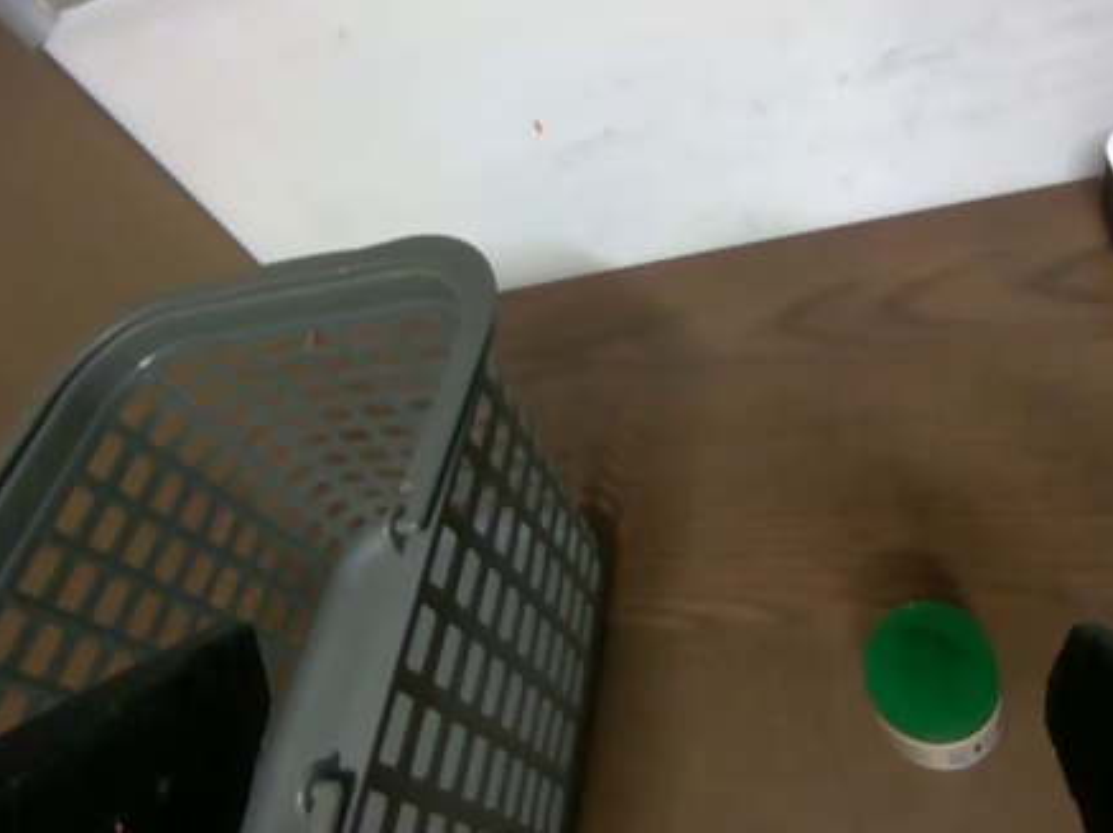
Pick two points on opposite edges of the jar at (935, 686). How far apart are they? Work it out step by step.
Real size ≈ 6.6 cm
Endpoints: (864, 686), (1002, 686)
Apparent size = 1002 − 864 = 138 px
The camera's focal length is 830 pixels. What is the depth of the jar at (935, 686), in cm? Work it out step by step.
Depth = focal length × real size ÷ apparent size = 830 × 6.6 ÷ 138 = 39.7 cm
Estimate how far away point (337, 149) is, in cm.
70.8
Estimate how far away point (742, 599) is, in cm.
55.3
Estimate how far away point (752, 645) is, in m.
0.53
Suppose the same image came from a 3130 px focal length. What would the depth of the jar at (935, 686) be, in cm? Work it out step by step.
Depth = focal length × real size ÷ apparent size = 3130 × 6.6 ÷ 138 = 149.7 cm
